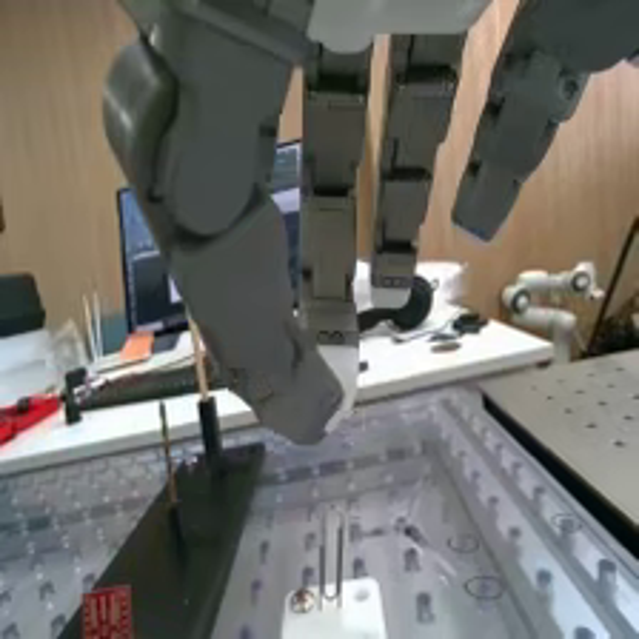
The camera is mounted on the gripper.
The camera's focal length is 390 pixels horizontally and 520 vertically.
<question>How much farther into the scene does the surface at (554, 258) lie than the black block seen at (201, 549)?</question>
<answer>2402 mm.</answer>
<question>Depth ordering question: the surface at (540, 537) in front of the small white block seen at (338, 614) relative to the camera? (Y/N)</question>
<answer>N.</answer>
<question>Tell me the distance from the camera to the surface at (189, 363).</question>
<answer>1070 mm.</answer>
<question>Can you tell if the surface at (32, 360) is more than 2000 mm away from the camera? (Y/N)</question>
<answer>N.</answer>
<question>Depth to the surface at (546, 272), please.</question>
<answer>2610 mm.</answer>
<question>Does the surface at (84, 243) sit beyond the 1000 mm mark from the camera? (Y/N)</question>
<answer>Y.</answer>
